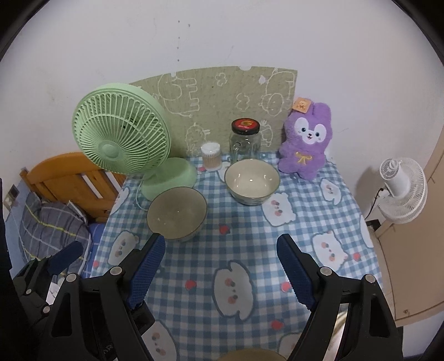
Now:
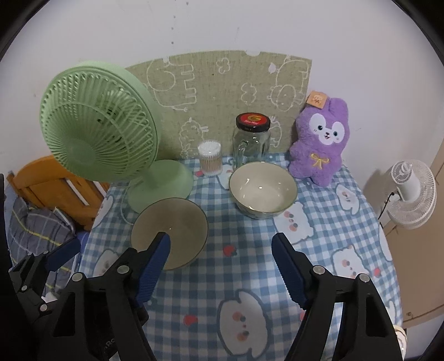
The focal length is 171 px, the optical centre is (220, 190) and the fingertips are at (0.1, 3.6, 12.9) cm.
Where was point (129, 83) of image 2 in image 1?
[146, 100]
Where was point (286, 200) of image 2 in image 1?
[271, 189]
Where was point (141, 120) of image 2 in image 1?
[158, 128]
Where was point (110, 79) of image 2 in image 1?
[133, 98]
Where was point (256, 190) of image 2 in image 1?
[247, 182]
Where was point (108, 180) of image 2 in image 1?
[129, 173]
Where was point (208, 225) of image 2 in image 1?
[207, 209]
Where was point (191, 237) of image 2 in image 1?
[194, 218]
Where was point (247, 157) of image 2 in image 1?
[243, 155]
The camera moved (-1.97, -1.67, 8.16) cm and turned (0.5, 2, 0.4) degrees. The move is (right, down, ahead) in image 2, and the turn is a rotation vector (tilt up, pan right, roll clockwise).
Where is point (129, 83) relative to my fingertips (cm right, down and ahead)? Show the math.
Same point in image 1: (146, 100)
Lens distortion: too large to triangulate
Estimated depth ≈ 13.8 cm
Right of the camera ≈ -9.9 cm
Down from the camera ≈ -11.5 cm
From the fingertips = (right, down, depth) − fingertips = (-9.9, -11.5, 13.8) − (0.1, 3.6, 12.9) = (-10.0, -15.1, 0.9) cm
Between the fingers? no
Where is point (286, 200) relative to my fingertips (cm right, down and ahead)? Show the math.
Same point in image 1: (271, 189)
Lens distortion: too large to triangulate
Estimated depth ≈ 30.4 cm
Right of the camera ≈ 12.4 cm
Down from the camera ≈ 1.8 cm
From the fingertips = (right, down, depth) − fingertips = (12.4, 1.8, 30.4) − (0.1, 3.6, 12.9) = (12.3, -1.8, 17.5) cm
Between the fingers? no
